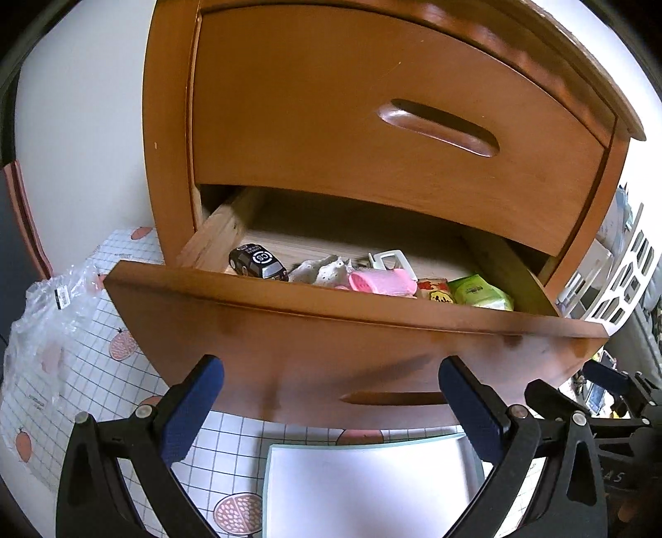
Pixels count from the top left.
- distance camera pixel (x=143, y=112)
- 12.6 cm
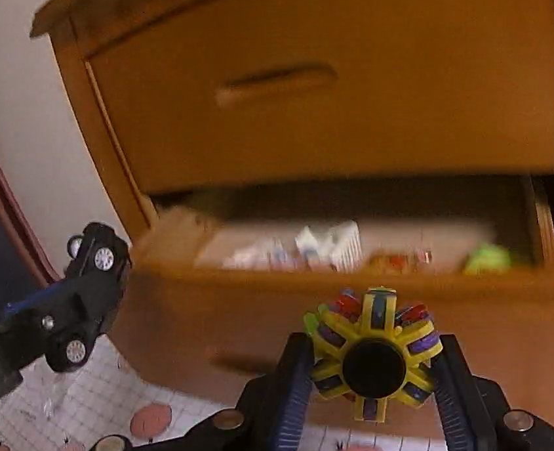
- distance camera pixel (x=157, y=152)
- 34.5 cm
